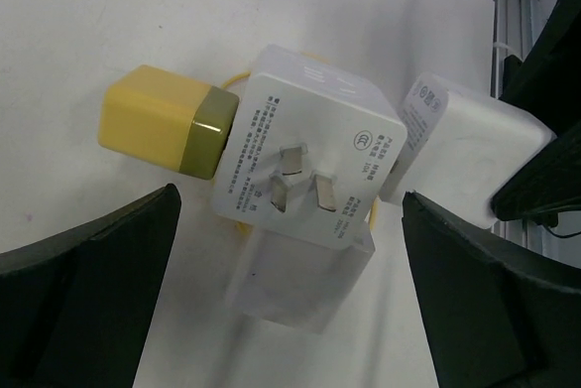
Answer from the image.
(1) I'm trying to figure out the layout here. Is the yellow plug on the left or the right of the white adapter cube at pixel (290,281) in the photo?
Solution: Left
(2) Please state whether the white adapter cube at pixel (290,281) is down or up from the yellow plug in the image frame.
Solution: Down
